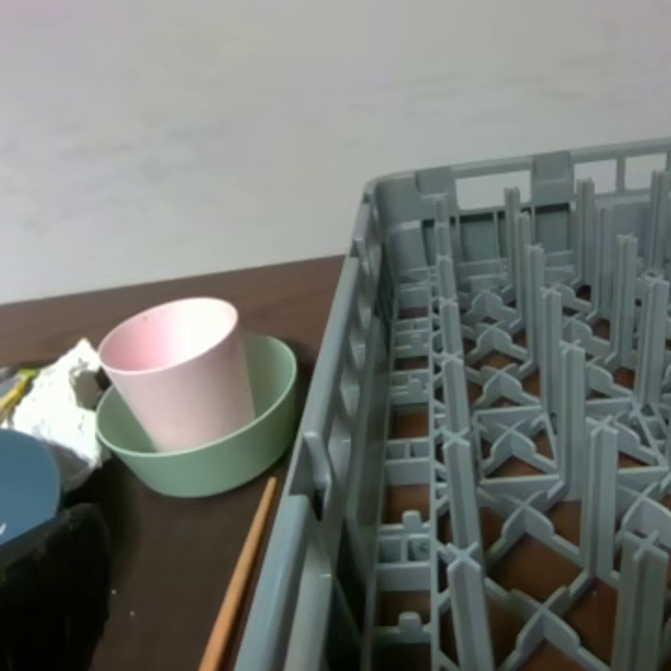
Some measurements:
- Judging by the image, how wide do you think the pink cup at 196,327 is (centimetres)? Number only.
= 6
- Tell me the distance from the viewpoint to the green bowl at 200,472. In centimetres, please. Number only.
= 32
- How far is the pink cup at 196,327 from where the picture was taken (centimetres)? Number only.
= 35
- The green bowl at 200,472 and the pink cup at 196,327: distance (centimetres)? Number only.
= 8
